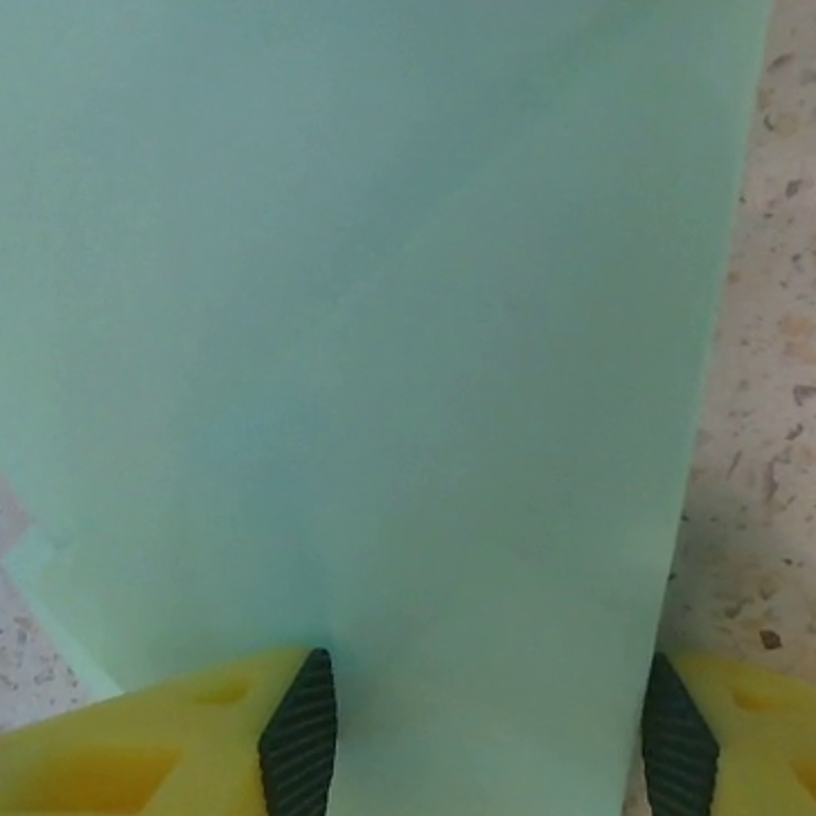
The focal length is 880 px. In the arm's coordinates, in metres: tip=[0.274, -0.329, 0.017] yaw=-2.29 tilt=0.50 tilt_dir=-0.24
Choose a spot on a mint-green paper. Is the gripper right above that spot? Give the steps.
Mint-green paper: pixel (282, 172)
Going straight down, the gripper lands at: (498, 673)
Error right in the picture ≈ -0.025 m
Error up in the picture ≈ 0.056 m
Picture right, in the arm's axes = (cos(yaw), sin(yaw)) = (cos(-2.29), sin(-2.29)) = (-0.659, -0.752)
Picture up, in the arm's axes = (-sin(yaw), cos(yaw)) = (0.752, -0.659)
Move = error right × picture right + error up × picture up = -0.025 × (-0.659, -0.752) + 0.056 × (0.752, -0.659) = (0.059, -0.018) m
Target = tip + move = (0.274, -0.329) + (0.059, -0.018) = (0.333, -0.347) m
Distance to move = √(0.059² + (-0.018)²) = 0.062 m
Lined up (within 0.02 m)? 0.062 ≥ 0.02, so no
